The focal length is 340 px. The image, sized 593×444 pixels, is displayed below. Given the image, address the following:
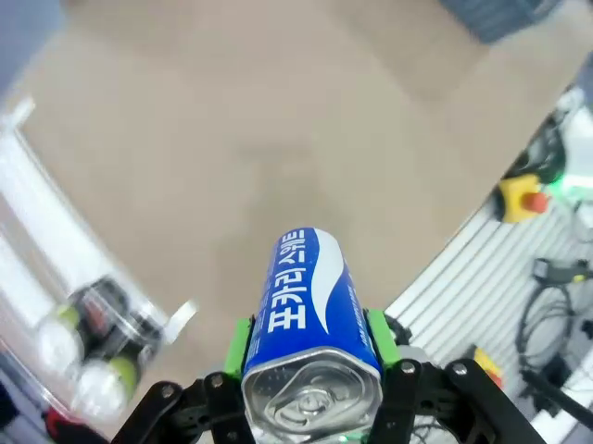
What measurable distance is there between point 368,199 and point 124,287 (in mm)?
313

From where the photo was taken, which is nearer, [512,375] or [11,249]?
[11,249]

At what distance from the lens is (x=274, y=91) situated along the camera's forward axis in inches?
14.33

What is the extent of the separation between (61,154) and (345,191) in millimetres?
359

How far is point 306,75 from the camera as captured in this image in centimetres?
36.5

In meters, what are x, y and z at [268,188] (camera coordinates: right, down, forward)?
(-0.033, -0.044, 0.377)

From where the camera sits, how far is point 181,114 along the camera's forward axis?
357 millimetres

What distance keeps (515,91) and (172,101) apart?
46.7cm

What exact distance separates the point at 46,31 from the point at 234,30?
0.926 feet

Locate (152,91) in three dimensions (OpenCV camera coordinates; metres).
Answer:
(-0.171, -0.161, 0.349)

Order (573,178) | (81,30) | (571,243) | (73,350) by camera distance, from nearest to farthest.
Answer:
(73,350) → (81,30) → (573,178) → (571,243)

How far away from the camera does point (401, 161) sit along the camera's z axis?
0.387 m

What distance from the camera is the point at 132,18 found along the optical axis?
33.3cm

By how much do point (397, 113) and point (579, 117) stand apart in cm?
55.1

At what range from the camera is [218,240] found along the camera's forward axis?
0.378 metres

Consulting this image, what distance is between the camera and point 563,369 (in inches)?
23.43

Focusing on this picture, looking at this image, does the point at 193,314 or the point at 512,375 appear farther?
the point at 512,375

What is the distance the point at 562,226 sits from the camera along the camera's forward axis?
0.573m

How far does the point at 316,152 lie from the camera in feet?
1.237

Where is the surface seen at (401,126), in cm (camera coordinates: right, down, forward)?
(12.6, -12.3, 38.2)

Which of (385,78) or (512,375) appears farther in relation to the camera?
(512,375)

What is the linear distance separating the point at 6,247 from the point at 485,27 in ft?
2.377

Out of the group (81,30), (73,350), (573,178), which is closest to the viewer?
(73,350)
